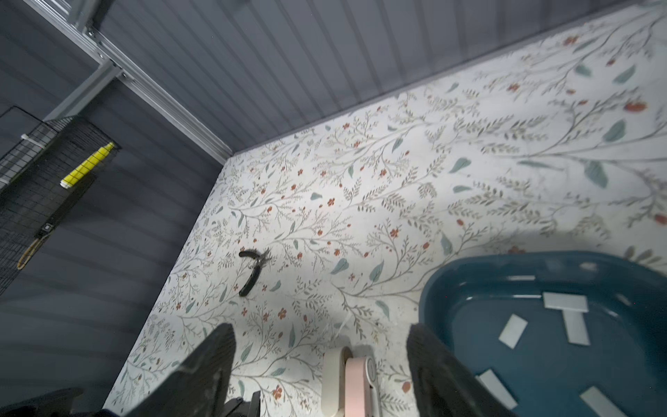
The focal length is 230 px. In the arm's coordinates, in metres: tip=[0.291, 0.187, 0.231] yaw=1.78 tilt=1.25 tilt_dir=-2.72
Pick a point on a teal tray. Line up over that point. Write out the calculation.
Teal tray: at (469, 263)
Spot straight below the gripper: (433, 385)
Gap right in the picture ≈ 0.069 m
Gap up in the picture ≈ 0.076 m
Picture right, in the arm's axes = (cos(yaw), sin(yaw)) = (cos(1.78), sin(1.78)) = (-0.208, 0.978)
Picture up, in the arm's axes = (-sin(yaw), cos(yaw)) = (-0.978, -0.208)
Move = gap right × picture right + gap up × picture up = 0.069 × (-0.208, 0.978) + 0.076 × (-0.978, -0.208) = (-0.089, 0.052) m
Target = tip + move = (0.291, 0.187) + (-0.089, 0.052) = (0.202, 0.239) m
Length of the move = √((-0.089)² + 0.052²) = 0.103 m
Lined up already (within 0.02 m)? 0.103 ≥ 0.02, so no
